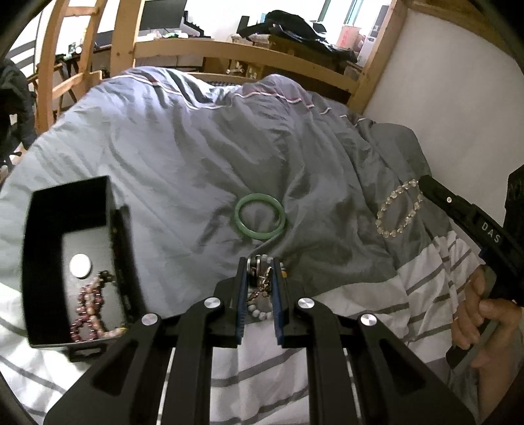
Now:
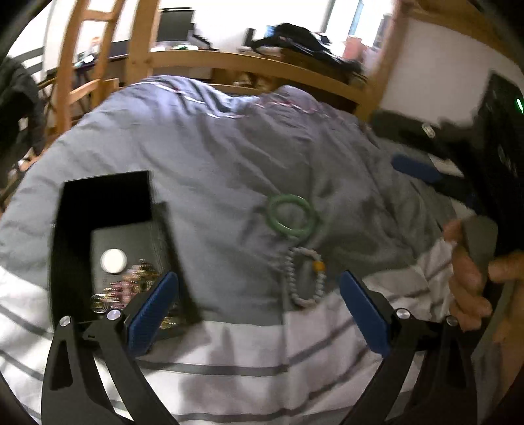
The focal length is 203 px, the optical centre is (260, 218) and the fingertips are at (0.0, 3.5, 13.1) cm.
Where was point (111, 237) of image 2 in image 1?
[78, 241]
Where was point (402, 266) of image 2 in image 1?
[378, 278]
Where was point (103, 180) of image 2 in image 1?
[66, 188]
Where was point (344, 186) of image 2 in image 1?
[319, 185]
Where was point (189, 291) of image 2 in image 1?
[142, 299]
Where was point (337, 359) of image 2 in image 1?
[291, 376]
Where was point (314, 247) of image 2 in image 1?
[278, 254]
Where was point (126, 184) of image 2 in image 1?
[87, 191]
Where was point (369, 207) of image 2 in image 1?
[346, 209]
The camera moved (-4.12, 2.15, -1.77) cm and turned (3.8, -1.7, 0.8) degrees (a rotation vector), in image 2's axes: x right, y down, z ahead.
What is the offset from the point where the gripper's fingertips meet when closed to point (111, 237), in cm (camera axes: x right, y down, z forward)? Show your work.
In image 1: (78, 241)
Lens distortion: too large to triangulate
Estimated depth ≈ 19.9 cm
Right of the camera ≈ -18.3 cm
Down from the camera ≈ 2.4 cm
From the fingertips = (right, down, depth) − fingertips = (-18.3, 2.4, 19.9) − (0.0, 3.5, 13.1) = (-18.3, -1.1, 6.8) cm
Between the fingers? no
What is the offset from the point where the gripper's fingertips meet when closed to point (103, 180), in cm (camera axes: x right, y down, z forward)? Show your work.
In image 1: (66, 188)
Lens distortion: too large to triangulate
Estimated depth ≈ 17.5 cm
Right of the camera ≈ -17.7 cm
Down from the camera ≈ -4.2 cm
From the fingertips = (right, down, depth) − fingertips = (-17.7, -4.2, 17.5) − (0.0, 3.5, 13.1) = (-17.7, -7.7, 4.4) cm
Between the fingers? no
